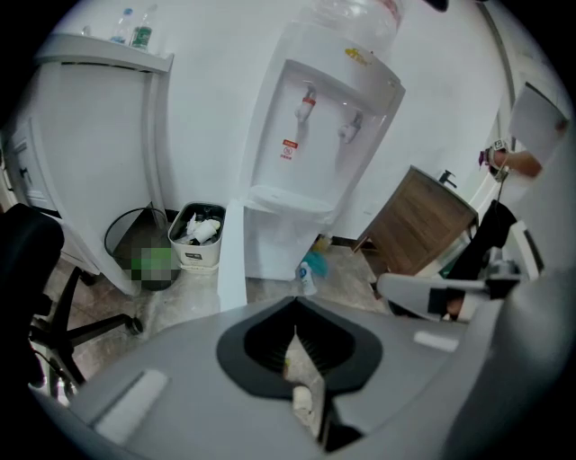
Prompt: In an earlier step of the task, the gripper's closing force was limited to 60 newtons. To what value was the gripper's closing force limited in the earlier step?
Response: The gripper's closing force was limited to 60 newtons.

Prompt: I'd like to know how much farther the point at [358, 212] is than the point at [273, 274] from where the camera is. (in cm)
Response: 18.1

Prompt: Tell me: the spot located at [232, 260] or the point at [265, 176], which is nearer the camera?
Response: spot located at [232, 260]

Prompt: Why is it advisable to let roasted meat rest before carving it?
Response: Resting allows the juices to redistribute, so that less liquid is lost when the meat is carved.

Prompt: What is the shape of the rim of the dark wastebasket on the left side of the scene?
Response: Round.

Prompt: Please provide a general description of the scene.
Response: The photograph shows an indoor room with pale walls, viewed through a wide-angle lens with dark corners. A white water dispenser stands near the centre, with waste containers and part of a black wheeled chair to its left and a brown wood-grain piece of furniture to its right. Part of a grey device with a black central section occupies the foreground.

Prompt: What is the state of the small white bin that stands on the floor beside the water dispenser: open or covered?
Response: The small white bin is open at the top, with items visible inside it.

